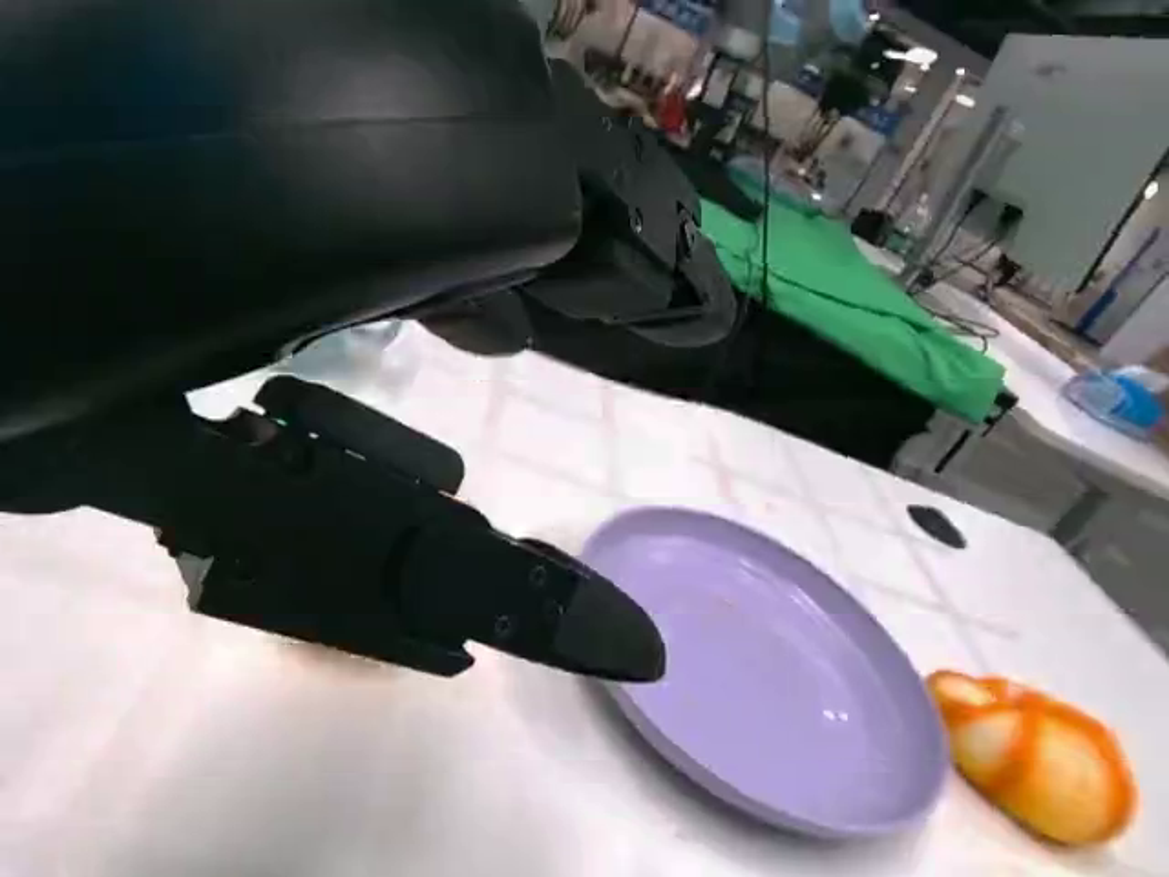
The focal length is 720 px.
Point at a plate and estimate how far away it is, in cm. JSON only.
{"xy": [786, 704], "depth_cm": 35.7}
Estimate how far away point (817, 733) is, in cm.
34.8
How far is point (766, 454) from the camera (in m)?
0.624
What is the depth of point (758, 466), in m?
0.595
